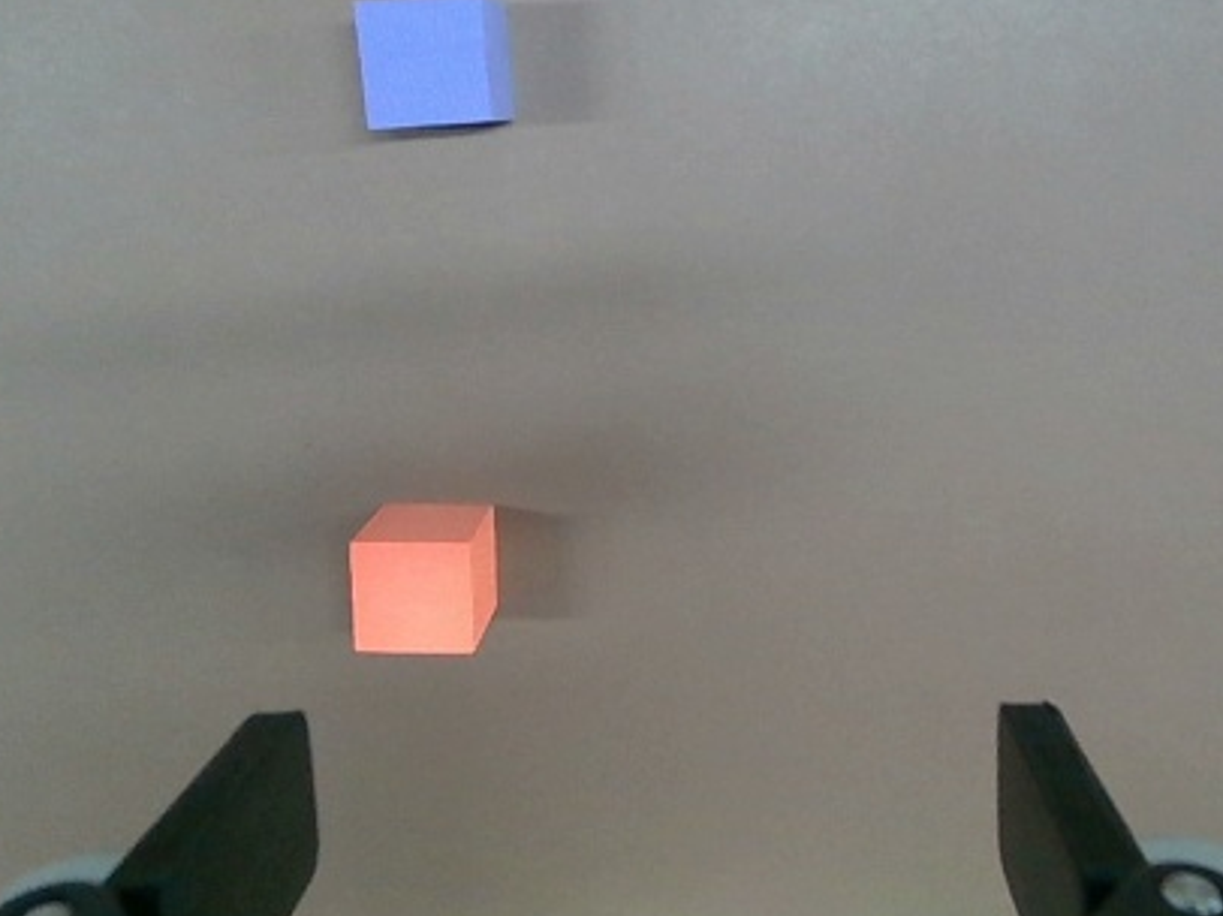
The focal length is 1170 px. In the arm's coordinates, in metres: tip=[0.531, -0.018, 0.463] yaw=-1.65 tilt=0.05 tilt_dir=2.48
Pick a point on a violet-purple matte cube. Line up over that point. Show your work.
Violet-purple matte cube: pixel (432, 61)
Spot straight below the gripper: (728, 278)
Offset right in the picture ≈ -0.135 m
Offset up in the picture ≈ 0.112 m
Picture right, in the arm's axes = (cos(yaw), sin(yaw)) = (cos(-1.65), sin(-1.65)) = (-0.079, -0.997)
Picture up, in the arm's axes = (-sin(yaw), cos(yaw)) = (0.997, -0.079)
Move = offset right * picture right + offset up * picture up = -0.135 * (-0.079, -0.997) + 0.112 * (0.997, -0.079) = (0.122, 0.126) m
Target = tip + move = (0.531, -0.018) + (0.122, 0.126) = (0.653, 0.108) m
Length of the move = sqrt(0.122^2 + 0.126^2) = 0.175 m
Already lined up (within 0.02 m)? 0.175 >= 0.02, so no
